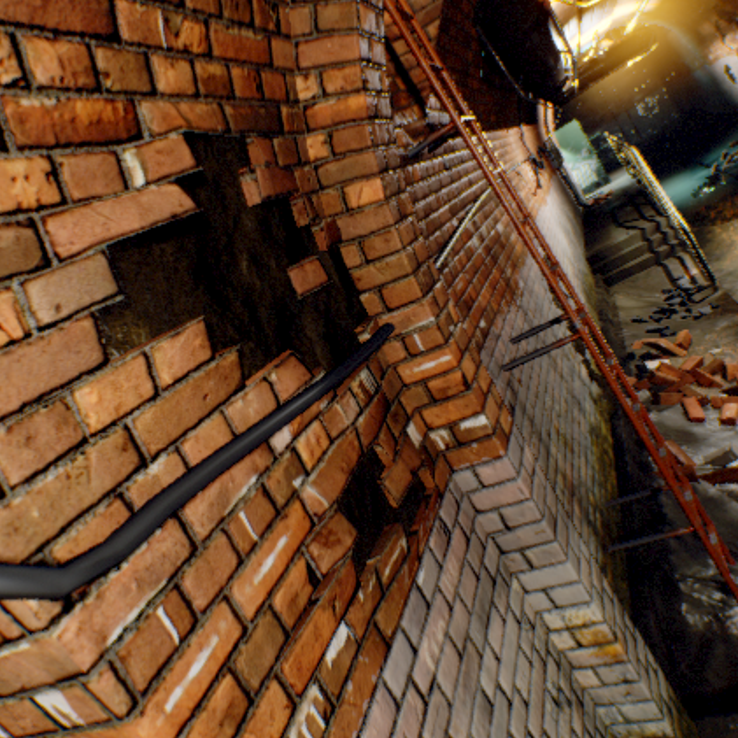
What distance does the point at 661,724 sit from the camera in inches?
88.0

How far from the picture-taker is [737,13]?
37.9 feet

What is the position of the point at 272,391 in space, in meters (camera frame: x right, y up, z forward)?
(-0.23, -0.05, 1.32)

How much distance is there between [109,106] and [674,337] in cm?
734

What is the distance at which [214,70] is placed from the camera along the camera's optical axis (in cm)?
132

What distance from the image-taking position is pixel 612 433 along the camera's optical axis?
16.0 ft

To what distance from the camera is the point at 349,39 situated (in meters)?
1.61

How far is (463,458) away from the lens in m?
2.06

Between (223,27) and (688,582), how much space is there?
3.78m

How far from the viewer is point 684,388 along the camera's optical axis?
18.4 ft

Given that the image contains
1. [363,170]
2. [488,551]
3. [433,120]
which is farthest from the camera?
[433,120]

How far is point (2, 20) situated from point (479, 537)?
6.42 feet

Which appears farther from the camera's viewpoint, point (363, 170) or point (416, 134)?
point (416, 134)

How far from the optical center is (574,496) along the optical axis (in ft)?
10.7

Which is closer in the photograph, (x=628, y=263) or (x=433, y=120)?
(x=433, y=120)

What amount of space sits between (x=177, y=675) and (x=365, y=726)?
520 mm

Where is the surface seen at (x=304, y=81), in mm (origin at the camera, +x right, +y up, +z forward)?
(-205, 907, 1703)

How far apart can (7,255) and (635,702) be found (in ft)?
8.30

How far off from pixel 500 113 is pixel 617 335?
319 cm

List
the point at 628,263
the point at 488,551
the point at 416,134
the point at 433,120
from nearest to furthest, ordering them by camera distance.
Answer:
1. the point at 488,551
2. the point at 416,134
3. the point at 433,120
4. the point at 628,263

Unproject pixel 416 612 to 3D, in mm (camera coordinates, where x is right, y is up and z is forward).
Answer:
(126, -658, 1578)

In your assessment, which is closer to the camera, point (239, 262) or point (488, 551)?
point (239, 262)

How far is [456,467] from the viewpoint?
2.08m
